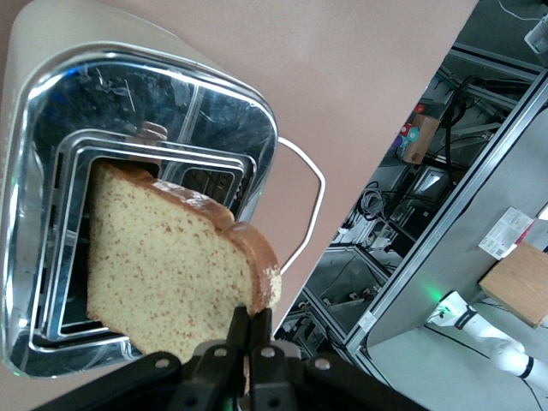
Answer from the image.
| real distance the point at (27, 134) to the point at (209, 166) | 9.4 centimeters |
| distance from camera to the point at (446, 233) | 109.3 centimeters |
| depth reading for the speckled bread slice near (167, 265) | 17.1 centimeters |
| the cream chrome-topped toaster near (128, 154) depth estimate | 17.8 centimeters |
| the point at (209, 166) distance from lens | 21.1 centimeters |
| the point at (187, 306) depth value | 16.8 centimeters |
